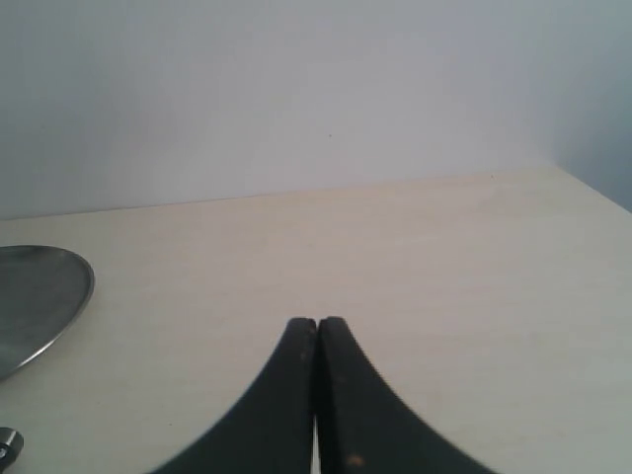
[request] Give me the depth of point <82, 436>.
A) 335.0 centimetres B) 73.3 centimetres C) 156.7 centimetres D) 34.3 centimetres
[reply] D
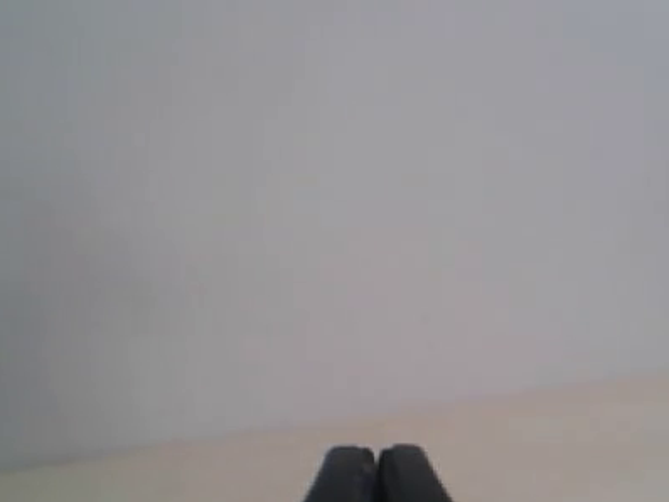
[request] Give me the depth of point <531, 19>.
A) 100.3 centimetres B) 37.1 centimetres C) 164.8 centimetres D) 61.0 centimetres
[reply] D
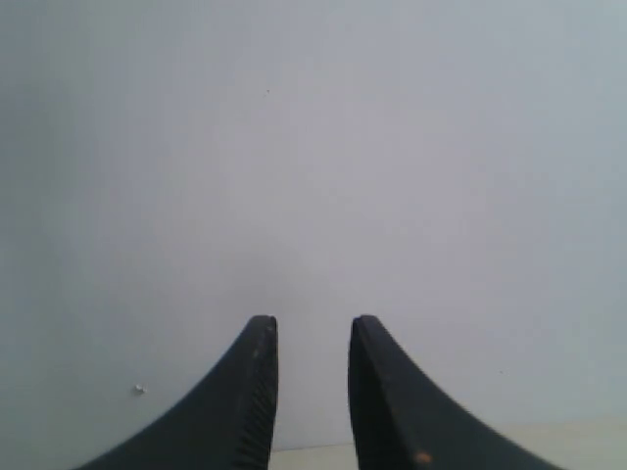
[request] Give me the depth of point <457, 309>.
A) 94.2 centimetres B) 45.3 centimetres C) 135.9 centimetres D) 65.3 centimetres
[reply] D
